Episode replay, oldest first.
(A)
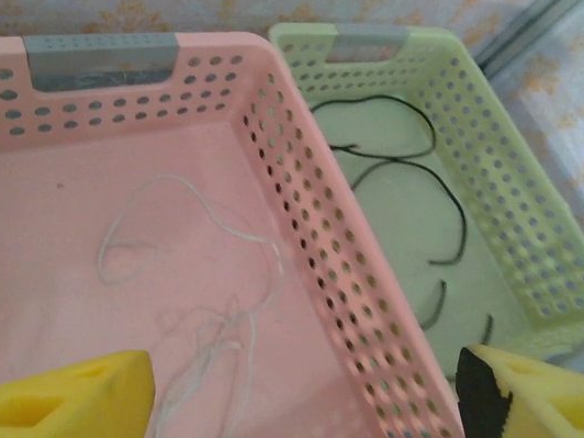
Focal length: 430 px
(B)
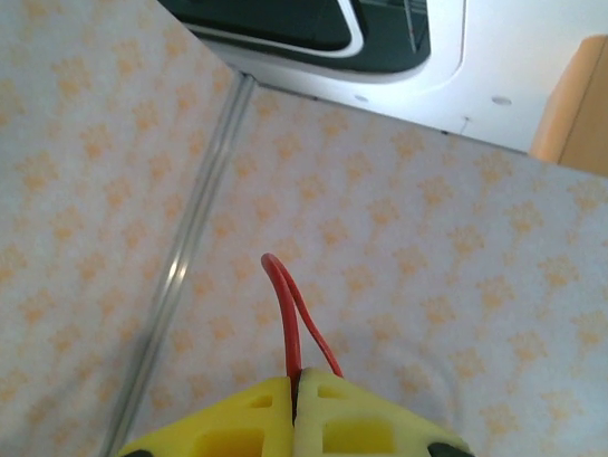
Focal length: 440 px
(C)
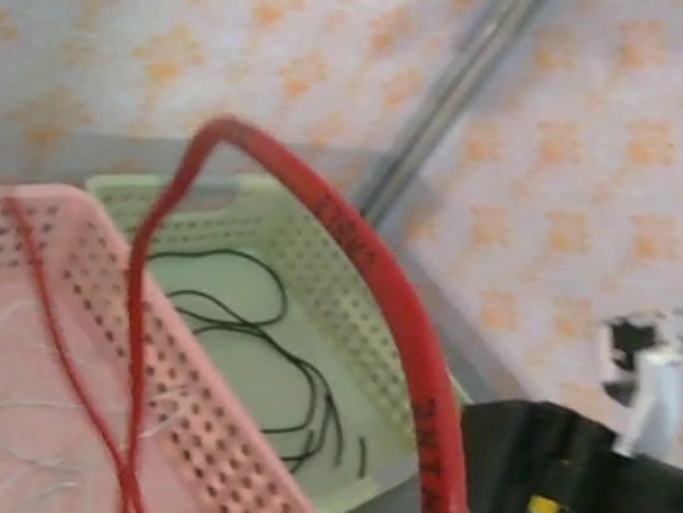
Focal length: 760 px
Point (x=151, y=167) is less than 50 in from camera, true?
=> Yes.
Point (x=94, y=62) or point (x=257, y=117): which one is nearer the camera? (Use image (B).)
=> point (x=94, y=62)
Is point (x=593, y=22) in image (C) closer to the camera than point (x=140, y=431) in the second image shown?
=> Yes.
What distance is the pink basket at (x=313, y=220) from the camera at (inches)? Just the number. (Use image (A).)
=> 11.2
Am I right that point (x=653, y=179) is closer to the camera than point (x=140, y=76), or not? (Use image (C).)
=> No.
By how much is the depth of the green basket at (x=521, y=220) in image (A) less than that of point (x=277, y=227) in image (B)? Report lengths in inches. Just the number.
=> 17.4
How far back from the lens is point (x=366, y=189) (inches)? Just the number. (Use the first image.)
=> 14.9
